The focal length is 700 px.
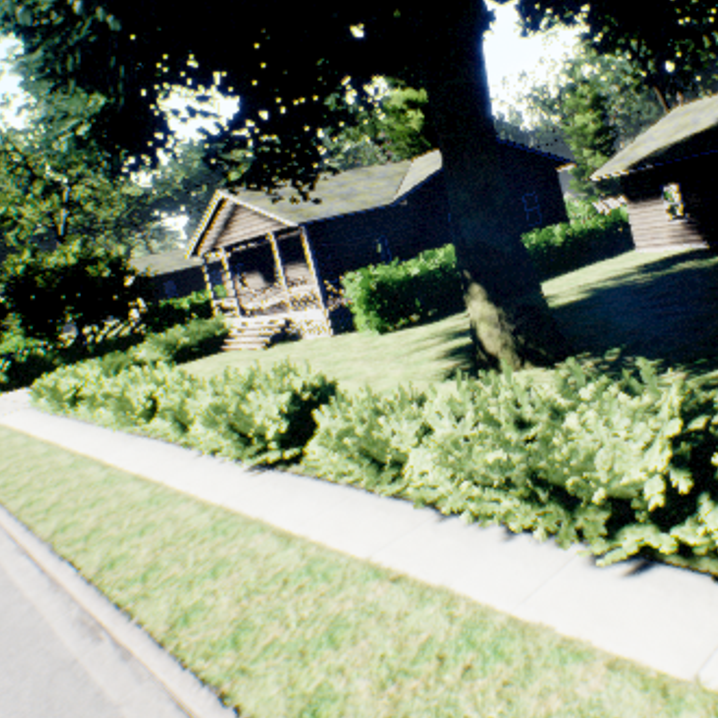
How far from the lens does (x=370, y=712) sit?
5.75 meters

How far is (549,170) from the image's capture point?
3379 cm

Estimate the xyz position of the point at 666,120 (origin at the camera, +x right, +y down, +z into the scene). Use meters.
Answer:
(13.67, -10.55, 27.86)

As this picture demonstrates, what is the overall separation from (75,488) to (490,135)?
10687 mm

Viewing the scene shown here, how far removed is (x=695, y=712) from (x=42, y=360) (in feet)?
137

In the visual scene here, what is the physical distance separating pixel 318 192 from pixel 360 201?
230 centimetres

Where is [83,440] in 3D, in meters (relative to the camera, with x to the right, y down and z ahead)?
(-6.74, 1.80, 20.05)

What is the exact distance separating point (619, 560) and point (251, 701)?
3.29 meters

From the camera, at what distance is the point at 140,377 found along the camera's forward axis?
1888 cm

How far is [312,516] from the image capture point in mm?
9922

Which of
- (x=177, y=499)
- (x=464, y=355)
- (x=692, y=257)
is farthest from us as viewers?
(x=692, y=257)

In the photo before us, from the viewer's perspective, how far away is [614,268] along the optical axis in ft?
82.9

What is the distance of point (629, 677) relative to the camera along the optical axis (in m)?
5.06

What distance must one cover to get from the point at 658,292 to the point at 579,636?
586 inches

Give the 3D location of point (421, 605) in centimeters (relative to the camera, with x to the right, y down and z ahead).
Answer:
(65, 219, 690)

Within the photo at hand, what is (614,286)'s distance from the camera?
21.4m

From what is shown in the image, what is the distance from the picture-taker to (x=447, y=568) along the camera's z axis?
24.3 feet

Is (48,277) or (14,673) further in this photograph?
(48,277)

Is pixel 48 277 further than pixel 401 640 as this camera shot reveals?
Yes

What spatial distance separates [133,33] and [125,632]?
9005 millimetres

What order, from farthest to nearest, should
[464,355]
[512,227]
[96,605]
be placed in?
[464,355], [512,227], [96,605]

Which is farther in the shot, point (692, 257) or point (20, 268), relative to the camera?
point (20, 268)

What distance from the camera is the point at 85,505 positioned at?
13769 millimetres
